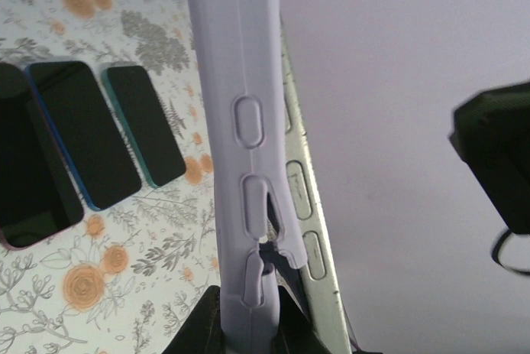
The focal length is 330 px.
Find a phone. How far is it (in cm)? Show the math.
Position in the image: (65, 84)
Edges: (54, 62), (118, 201)
Span in the image = √((118 - 54)² + (201 - 62)²) = 153 px
Actual span ≈ 14.6 cm
Depth = focal length × actual span / span in the image = 330 × 14.6 / 153 = 31.5 cm
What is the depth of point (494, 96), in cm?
14.3
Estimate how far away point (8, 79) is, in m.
0.271
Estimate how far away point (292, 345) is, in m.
0.059
